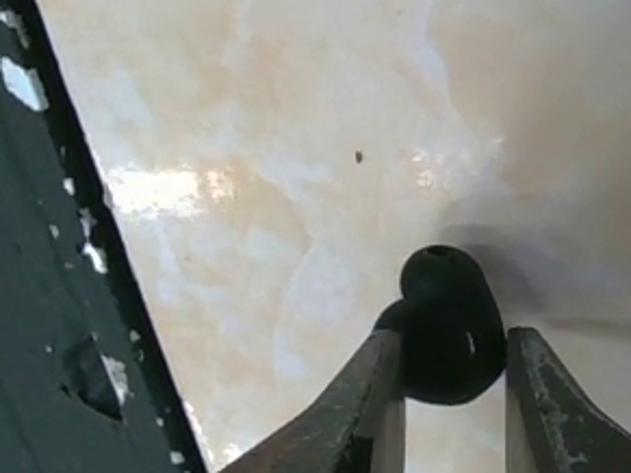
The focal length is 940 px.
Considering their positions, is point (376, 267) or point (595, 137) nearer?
point (595, 137)

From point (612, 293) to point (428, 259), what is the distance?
0.030 meters

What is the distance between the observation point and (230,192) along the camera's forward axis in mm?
170

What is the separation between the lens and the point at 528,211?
5.73 inches

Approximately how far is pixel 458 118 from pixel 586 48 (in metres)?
0.023

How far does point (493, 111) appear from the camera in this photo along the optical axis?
0.461 feet

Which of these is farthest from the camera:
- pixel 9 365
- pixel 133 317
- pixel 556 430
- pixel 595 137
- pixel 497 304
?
pixel 9 365

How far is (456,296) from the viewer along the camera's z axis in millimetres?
149

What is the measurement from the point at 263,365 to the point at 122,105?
0.181 feet

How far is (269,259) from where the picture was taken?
17.3cm

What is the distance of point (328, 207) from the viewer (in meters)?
0.162

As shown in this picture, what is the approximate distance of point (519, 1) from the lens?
0.429 ft

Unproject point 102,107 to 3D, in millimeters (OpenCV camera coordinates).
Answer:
(-36, -23, 173)

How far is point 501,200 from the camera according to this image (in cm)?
14.7

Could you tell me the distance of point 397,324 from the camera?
5.90 inches

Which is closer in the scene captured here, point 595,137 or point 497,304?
point 595,137

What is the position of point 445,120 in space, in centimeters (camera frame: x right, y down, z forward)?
(2.1, -1.8, 14.4)

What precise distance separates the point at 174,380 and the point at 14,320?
3.7 centimetres

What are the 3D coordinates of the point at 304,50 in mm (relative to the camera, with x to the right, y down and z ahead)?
(-1, -29, 150)

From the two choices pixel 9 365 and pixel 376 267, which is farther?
pixel 9 365

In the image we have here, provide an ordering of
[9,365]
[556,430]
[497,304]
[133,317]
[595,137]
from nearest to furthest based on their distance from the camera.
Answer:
[556,430], [595,137], [497,304], [133,317], [9,365]

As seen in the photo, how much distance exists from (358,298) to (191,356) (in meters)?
0.042

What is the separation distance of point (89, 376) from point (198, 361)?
29 millimetres
